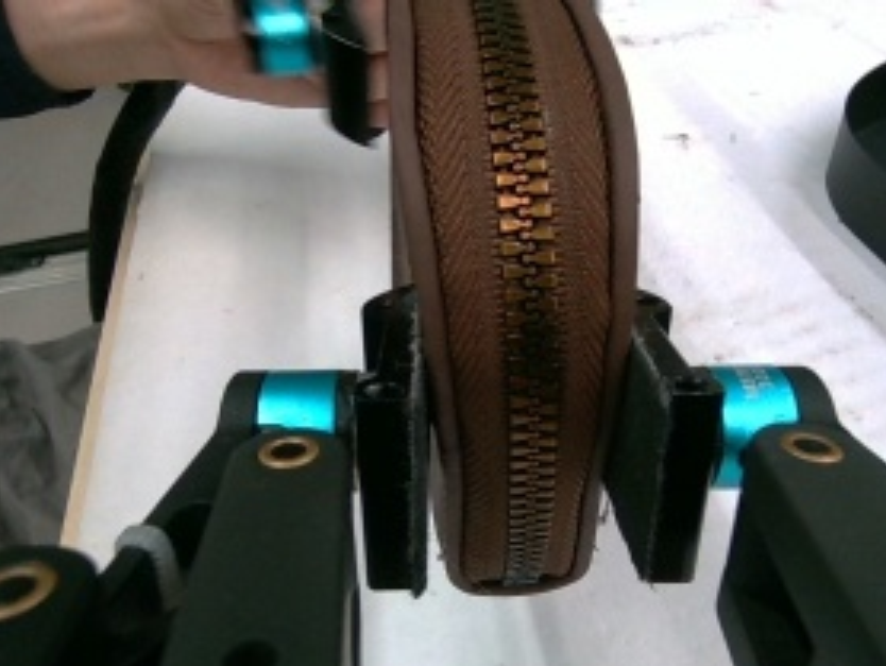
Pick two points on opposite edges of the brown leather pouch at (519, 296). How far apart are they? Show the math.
Physical size ≈ 2.8 cm
Endpoints: (419, 296), (632, 296)
Size in the image = 632 - 419 = 213 px
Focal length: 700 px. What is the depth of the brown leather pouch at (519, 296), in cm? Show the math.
Distance from the camera = focal length · physical size / size in the image = 700 · 2.8 / 213 = 9.2 cm
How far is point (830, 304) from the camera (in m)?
0.24
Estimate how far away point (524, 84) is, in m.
0.08
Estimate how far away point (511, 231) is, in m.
0.09
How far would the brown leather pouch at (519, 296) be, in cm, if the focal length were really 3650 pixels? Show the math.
Distance from the camera = focal length · physical size / size in the image = 3650 · 2.8 / 213 = 48.0 cm
